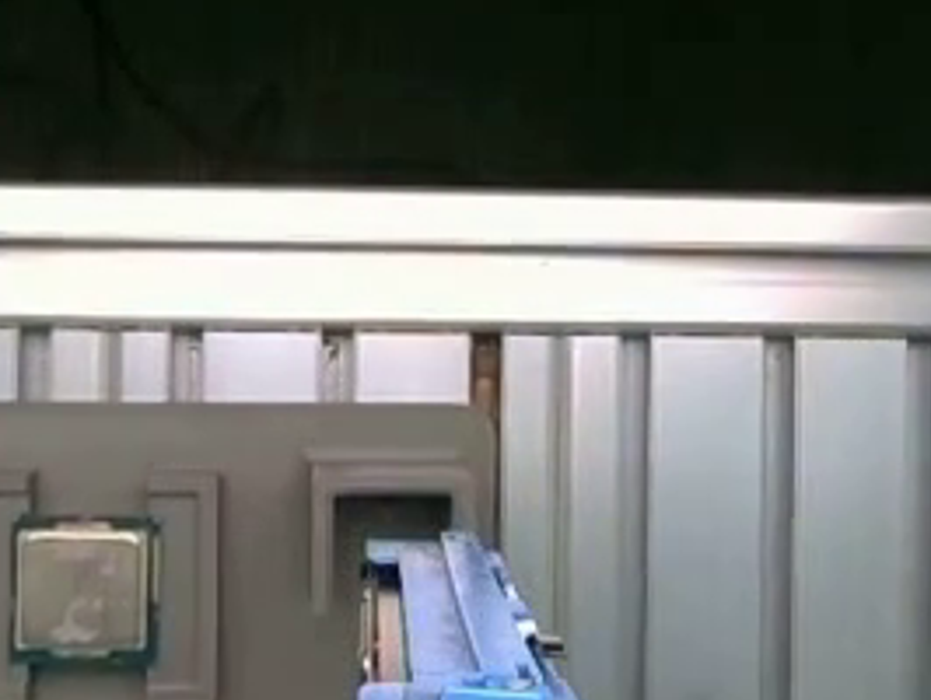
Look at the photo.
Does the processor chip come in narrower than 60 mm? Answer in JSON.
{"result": true}

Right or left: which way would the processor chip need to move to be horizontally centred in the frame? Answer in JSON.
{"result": "right"}

